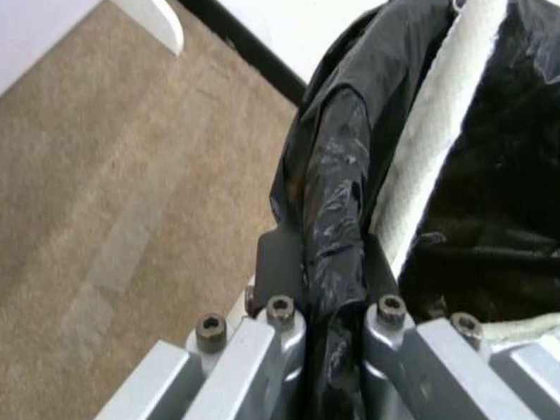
**how far is the black bag at pixel (530, 184) from the spot at pixel (307, 330) in real life
Answer in m. If it isn't there, say "missing".**
0.164

**How far does the camera sit from the spot at pixel (115, 37), in m?**
0.607

**Which is closer: the spot at pixel (14, 187), the spot at pixel (84, 74)?**
spot at pixel (14, 187)

